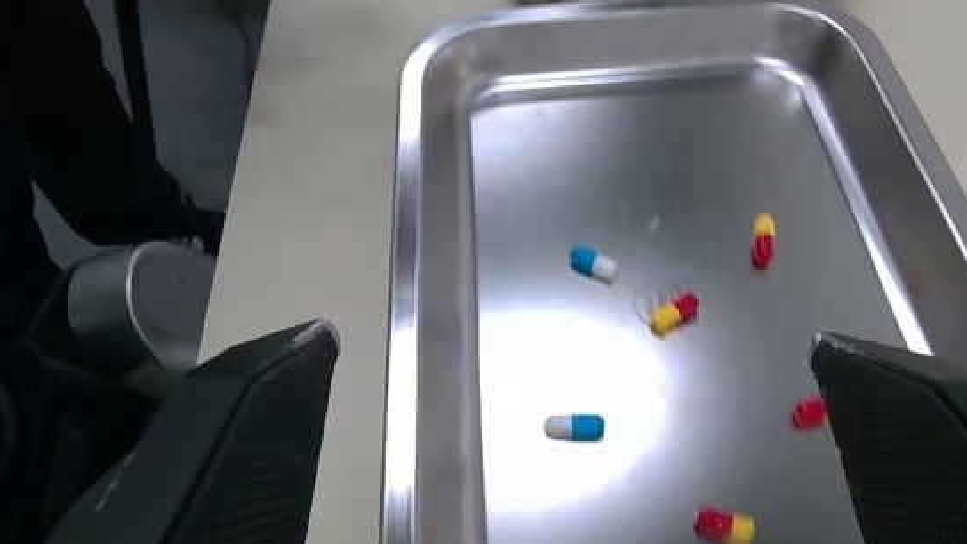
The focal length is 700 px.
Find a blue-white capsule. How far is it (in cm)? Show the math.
Position in the image: (587, 262)
Edges: (571, 253), (614, 274)
Span in pixels = sqrt((614 - 571)^2 + (274 - 253)^2) = 48 px
Physical span: about 1.9 cm
Distance from the camera = focal length * physical span / span in pixels = 700 * 1.9 / 48 = 27.7 cm
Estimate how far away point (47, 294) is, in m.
0.398
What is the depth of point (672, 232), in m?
0.281
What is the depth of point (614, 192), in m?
0.292
